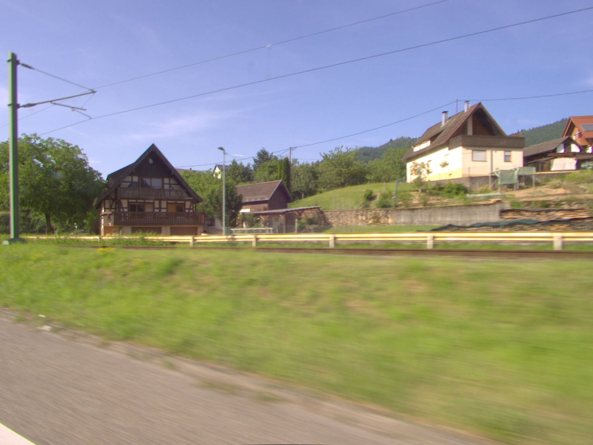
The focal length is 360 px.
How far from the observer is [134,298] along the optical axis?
6353 mm

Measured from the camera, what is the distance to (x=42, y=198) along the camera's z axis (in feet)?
131

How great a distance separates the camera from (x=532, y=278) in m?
5.14

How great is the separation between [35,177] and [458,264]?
46429mm

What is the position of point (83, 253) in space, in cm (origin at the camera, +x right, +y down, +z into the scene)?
(-600, 85, 1004)

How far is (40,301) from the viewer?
21.4 ft

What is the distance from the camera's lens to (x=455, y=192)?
37.7 metres

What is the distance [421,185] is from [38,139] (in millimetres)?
44888

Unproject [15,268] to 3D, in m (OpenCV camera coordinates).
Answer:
(-7.68, 1.22, 9.65)

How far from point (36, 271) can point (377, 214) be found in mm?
29528

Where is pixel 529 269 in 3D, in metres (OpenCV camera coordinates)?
(3.41, 0.67, 5.46)

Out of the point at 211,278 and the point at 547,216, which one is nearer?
the point at 211,278

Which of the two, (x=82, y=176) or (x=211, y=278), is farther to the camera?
(x=82, y=176)

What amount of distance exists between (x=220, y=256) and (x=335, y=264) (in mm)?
2735

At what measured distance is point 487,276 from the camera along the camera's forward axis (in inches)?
213

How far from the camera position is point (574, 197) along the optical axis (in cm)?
3144

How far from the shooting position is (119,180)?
116ft

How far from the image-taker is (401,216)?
111ft

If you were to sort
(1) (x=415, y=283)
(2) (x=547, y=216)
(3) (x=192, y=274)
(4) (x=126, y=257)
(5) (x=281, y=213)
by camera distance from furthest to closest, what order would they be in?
(5) (x=281, y=213), (2) (x=547, y=216), (4) (x=126, y=257), (3) (x=192, y=274), (1) (x=415, y=283)

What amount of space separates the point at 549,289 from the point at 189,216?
3458 centimetres

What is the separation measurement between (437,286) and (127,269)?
679 cm

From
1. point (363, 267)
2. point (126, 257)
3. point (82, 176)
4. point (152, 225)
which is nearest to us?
point (363, 267)

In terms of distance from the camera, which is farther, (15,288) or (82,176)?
(82,176)
